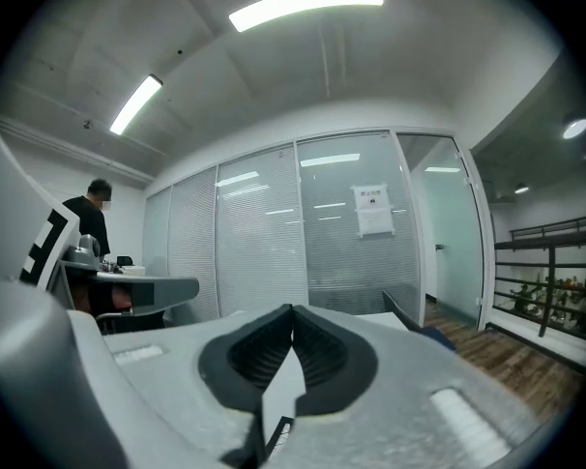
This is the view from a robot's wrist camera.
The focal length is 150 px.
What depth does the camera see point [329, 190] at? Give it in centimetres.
The camera is 145.2 centimetres from point [329, 190].

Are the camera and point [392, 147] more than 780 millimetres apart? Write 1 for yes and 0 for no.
1

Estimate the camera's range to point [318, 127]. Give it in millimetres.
The camera is 1550 millimetres from point [318, 127].

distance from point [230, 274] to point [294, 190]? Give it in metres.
Best guess: 1.223 metres.

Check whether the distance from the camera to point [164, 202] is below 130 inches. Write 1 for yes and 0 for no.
1

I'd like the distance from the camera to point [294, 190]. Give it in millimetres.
About 1545 millimetres.

